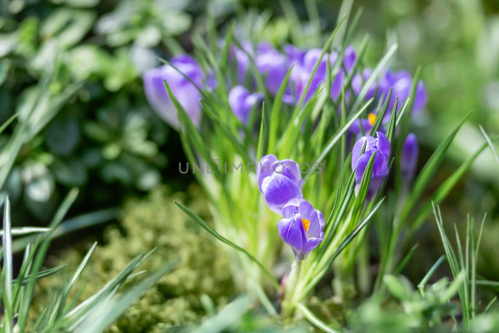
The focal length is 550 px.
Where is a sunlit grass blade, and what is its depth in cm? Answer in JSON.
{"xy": [428, 172], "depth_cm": 35.5}
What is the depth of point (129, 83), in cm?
50.5
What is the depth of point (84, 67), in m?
0.487
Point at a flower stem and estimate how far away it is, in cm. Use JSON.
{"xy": [291, 288], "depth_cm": 36.6}
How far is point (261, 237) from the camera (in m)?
0.410
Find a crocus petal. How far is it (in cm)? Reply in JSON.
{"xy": [159, 96], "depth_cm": 41.6}
